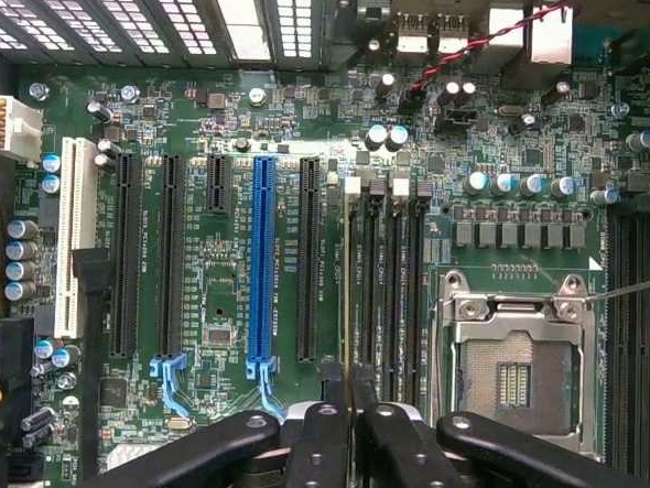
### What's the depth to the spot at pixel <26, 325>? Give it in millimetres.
roughly 188 millimetres

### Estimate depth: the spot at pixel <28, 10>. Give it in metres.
roughly 0.156 metres

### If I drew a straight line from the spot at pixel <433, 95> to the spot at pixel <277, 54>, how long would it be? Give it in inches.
roughly 2.9 inches

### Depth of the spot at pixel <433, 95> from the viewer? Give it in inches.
roughly 8.0 inches

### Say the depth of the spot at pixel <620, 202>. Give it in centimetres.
roughly 19.6 centimetres

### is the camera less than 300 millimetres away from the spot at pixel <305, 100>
yep

